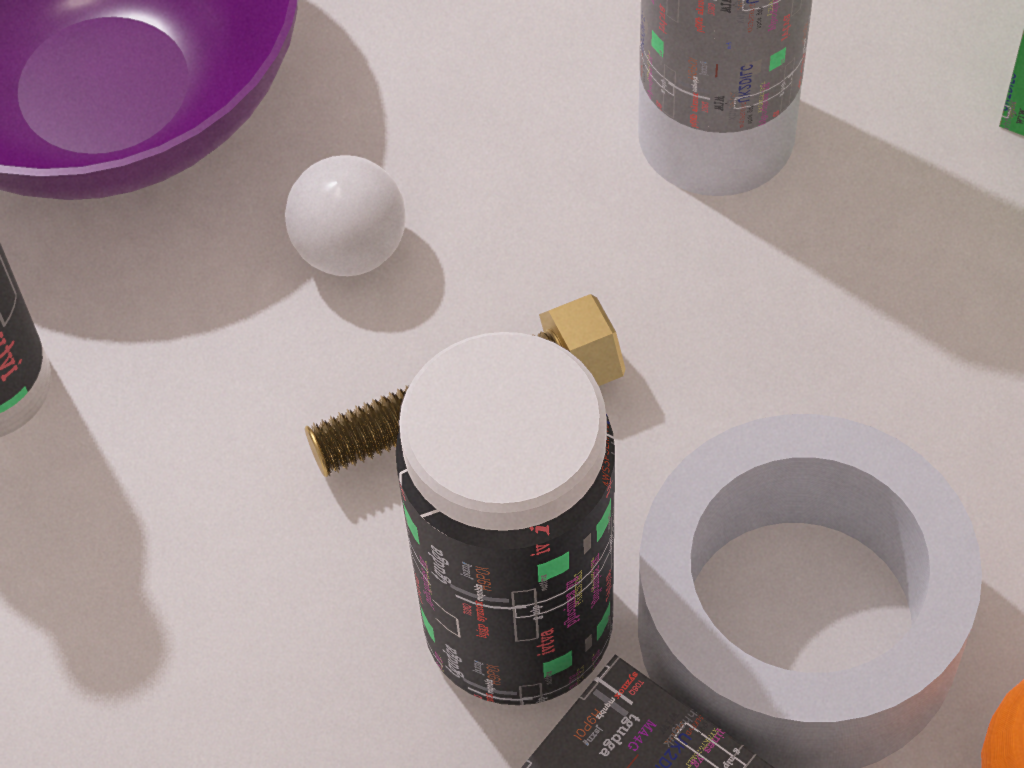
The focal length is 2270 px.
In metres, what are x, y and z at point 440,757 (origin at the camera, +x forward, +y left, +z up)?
(0.746, 0.023, -0.123)

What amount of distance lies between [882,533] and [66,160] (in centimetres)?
34.0

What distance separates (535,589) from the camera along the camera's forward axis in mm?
672

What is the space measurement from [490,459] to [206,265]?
24.3cm

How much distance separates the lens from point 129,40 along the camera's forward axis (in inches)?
35.24

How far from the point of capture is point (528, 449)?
0.639m

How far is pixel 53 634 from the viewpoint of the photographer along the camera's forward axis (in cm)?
77.3

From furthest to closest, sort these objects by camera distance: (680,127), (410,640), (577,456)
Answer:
1. (680,127)
2. (410,640)
3. (577,456)

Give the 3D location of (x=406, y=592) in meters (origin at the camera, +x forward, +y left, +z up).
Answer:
(0.776, 0.036, -0.071)

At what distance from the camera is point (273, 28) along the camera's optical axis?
0.861 metres

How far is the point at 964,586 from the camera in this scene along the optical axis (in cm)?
71.7

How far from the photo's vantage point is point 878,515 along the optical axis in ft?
2.479

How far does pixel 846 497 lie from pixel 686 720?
10.2 cm

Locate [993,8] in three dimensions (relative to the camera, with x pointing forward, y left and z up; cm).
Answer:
(89.3, -18.9, 14.8)

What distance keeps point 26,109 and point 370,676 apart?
275 mm

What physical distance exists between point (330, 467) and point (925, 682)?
0.219m

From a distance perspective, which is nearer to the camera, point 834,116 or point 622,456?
point 622,456

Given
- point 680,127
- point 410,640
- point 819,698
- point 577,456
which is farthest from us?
point 680,127

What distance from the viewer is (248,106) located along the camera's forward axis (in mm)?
819

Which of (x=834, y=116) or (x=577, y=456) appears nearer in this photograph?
(x=577, y=456)

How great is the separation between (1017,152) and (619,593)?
0.780ft

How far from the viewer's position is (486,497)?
632 mm
